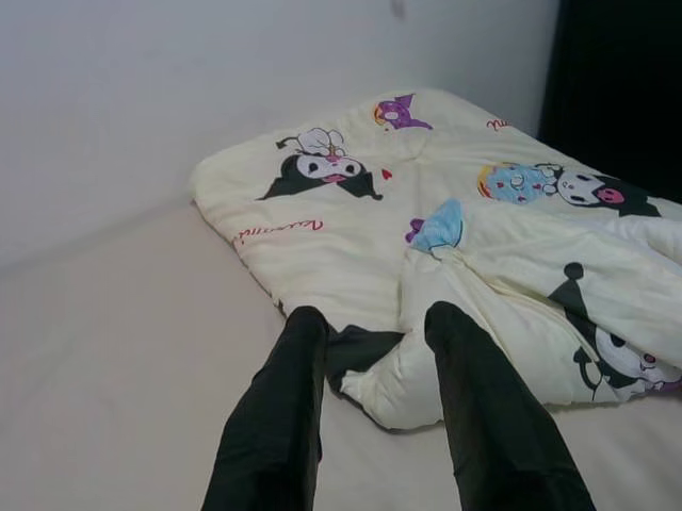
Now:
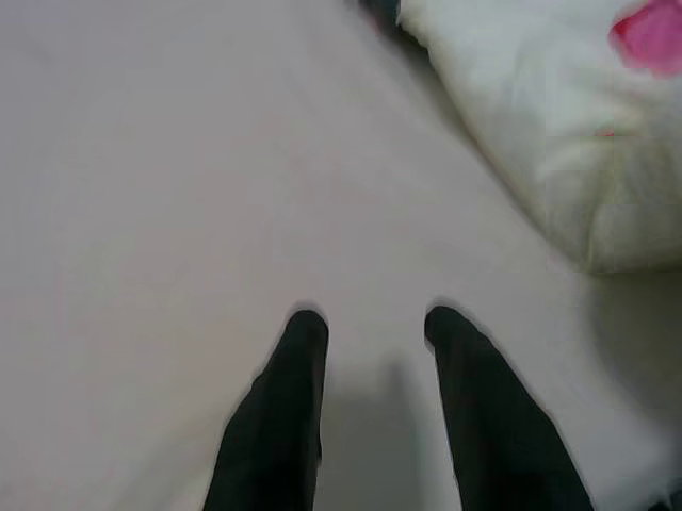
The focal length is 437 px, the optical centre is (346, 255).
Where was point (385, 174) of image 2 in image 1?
out of view
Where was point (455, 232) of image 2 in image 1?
out of view
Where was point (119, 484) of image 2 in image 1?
out of view
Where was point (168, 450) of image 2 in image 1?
out of view
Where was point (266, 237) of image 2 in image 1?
out of view
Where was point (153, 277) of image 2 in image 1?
out of view
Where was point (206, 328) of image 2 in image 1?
out of view
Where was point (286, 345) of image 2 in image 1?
on the gripper
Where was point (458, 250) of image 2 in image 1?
out of view
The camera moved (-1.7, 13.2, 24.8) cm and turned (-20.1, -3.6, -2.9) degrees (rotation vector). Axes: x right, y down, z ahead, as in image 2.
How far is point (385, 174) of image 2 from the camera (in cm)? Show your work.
Match in image 1: out of view, so can't triangulate
Depth by eye ≈ 22.6 cm
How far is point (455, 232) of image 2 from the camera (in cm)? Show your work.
Match in image 1: out of view, so can't triangulate
Depth by eye ≈ 20.4 cm
